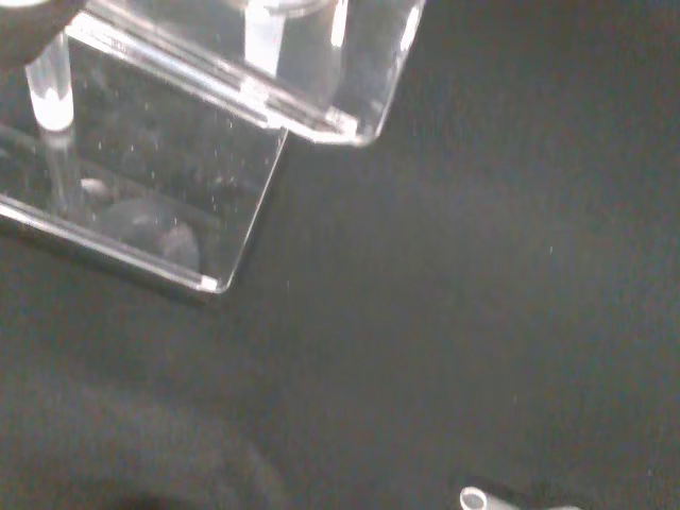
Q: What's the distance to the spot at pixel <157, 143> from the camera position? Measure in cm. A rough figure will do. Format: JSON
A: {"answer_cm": 31}
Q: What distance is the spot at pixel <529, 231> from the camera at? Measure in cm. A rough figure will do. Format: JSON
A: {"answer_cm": 38}
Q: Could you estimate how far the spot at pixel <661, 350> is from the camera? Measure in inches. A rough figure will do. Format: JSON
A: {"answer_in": 16}
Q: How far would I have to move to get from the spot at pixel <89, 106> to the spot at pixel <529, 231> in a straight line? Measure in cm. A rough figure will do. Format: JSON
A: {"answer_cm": 24}
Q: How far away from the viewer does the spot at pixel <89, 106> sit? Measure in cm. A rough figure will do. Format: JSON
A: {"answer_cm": 30}
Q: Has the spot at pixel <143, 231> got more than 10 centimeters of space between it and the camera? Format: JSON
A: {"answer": true}
